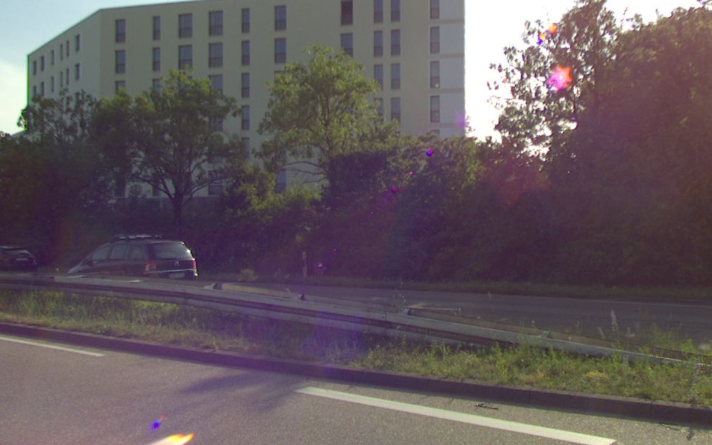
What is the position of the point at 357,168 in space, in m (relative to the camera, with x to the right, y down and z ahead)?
(0.08, -2.11, 29.80)

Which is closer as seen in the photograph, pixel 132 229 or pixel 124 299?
pixel 124 299

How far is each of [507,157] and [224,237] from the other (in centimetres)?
1422

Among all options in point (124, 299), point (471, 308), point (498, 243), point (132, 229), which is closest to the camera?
point (124, 299)

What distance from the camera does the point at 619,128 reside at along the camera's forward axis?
26223 mm

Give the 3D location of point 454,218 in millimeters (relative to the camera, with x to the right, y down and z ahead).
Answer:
(3263, -128, 24801)

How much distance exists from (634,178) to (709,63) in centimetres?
438

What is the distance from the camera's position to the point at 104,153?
114 feet

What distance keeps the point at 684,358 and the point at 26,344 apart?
8.73 m

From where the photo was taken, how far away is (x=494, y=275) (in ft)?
78.3

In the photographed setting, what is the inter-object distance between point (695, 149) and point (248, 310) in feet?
46.7

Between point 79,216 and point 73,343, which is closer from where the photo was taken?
point 73,343

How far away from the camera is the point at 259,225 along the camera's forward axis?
108 feet

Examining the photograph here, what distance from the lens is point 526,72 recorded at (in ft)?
77.1

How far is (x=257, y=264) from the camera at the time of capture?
114 ft

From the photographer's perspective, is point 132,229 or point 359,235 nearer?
point 359,235

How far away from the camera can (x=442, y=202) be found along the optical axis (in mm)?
25699

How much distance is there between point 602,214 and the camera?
21.4 metres

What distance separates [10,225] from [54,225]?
10.1ft

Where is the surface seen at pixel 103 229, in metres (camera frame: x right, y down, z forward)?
(-13.89, 0.39, 40.73)

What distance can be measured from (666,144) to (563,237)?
471 cm

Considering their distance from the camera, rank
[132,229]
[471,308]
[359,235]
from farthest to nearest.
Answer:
1. [132,229]
2. [359,235]
3. [471,308]

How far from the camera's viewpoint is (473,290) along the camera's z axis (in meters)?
21.1
